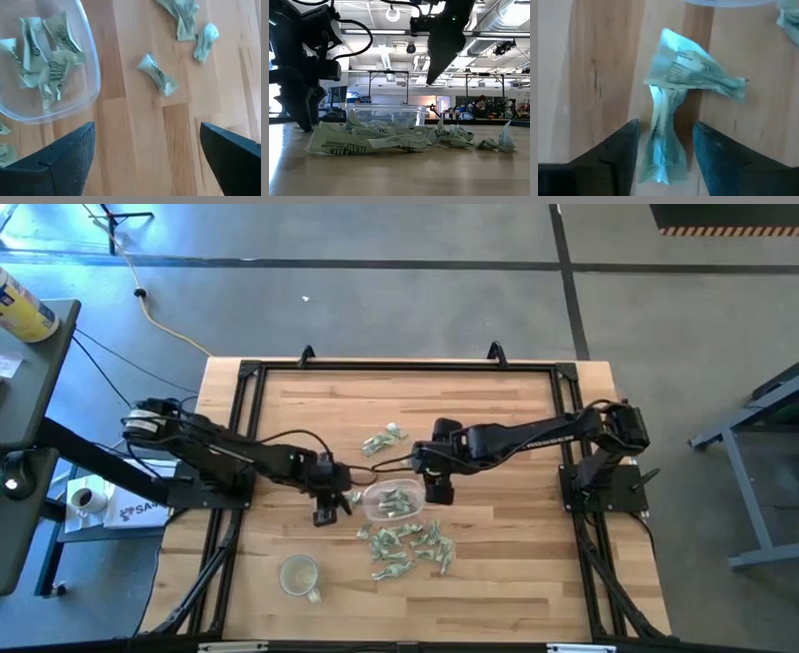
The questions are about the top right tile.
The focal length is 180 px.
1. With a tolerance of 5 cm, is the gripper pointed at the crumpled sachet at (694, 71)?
yes
